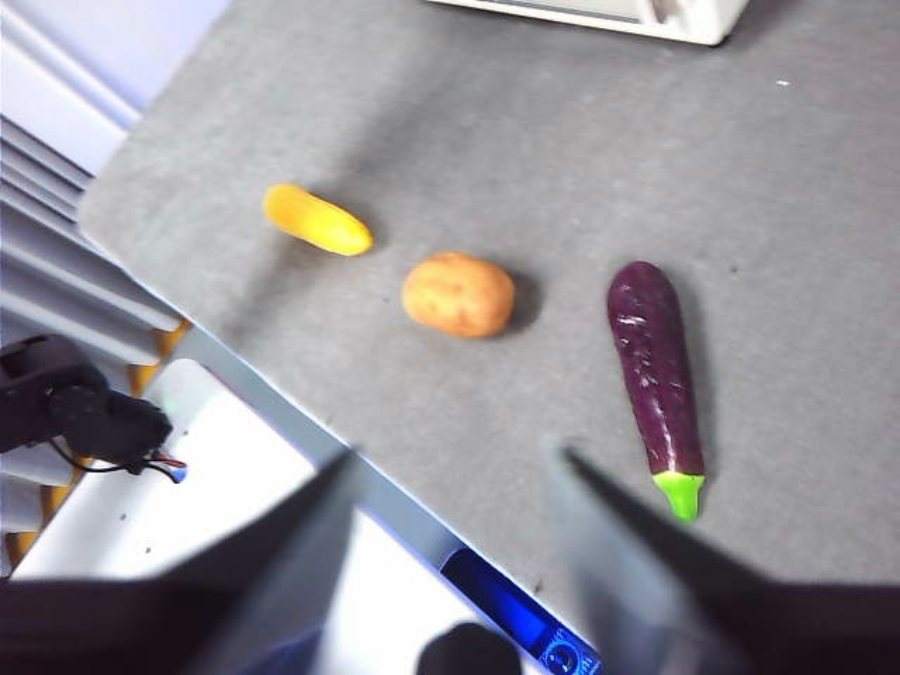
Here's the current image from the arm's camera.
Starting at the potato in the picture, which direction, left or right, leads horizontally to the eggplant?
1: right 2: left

1

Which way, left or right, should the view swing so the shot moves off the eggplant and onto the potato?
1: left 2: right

1

